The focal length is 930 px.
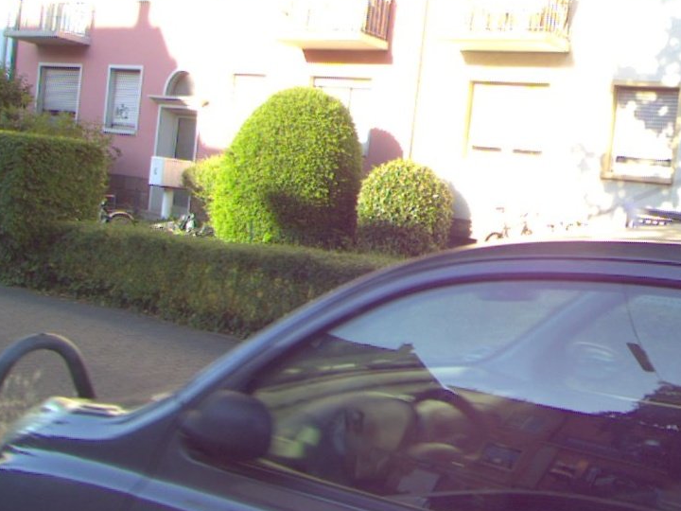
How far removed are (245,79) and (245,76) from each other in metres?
0.09

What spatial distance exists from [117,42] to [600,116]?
1297 cm

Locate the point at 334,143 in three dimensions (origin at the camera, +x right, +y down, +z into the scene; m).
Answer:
(-0.05, -1.83, 16.17)

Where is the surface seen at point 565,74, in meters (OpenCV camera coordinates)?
(3.74, -2.92, 15.18)

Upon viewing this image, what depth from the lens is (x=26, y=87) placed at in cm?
2587

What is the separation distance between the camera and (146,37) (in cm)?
2263

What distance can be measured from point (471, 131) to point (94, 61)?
11.2m

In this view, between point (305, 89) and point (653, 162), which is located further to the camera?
point (305, 89)

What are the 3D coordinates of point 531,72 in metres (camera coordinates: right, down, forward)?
(3.25, -3.01, 15.62)

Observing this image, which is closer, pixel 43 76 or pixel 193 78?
pixel 193 78

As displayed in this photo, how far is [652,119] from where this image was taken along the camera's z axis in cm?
1429

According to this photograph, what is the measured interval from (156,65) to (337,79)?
5.55m

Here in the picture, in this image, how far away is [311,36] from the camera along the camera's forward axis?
18.0 metres

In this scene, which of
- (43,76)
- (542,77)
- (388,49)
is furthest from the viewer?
(43,76)

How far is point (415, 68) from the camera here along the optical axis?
1710 centimetres

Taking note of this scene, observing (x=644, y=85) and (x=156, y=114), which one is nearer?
(x=644, y=85)

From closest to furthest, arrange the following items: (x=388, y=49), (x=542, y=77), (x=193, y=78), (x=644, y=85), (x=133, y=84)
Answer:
(x=644, y=85) < (x=542, y=77) < (x=388, y=49) < (x=193, y=78) < (x=133, y=84)

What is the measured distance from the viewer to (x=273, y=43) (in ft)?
61.3

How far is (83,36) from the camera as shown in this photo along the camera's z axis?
24269 mm

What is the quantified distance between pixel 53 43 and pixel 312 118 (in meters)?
10.5

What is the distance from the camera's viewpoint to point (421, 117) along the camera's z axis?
56.4 feet

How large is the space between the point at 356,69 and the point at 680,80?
6.72 m

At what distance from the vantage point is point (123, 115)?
2337 cm
